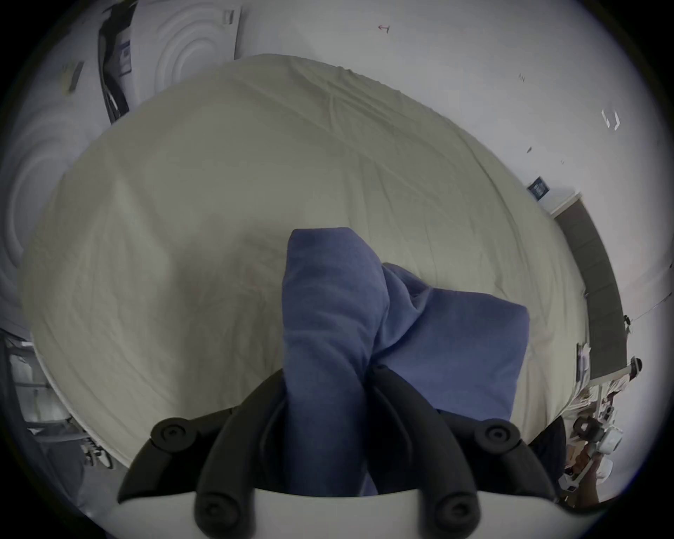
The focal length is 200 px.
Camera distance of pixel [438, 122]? 17.0 inches
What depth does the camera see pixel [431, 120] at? 16.2 inches
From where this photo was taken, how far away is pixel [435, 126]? 15.5 inches
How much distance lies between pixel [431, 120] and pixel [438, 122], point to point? 1.8 inches
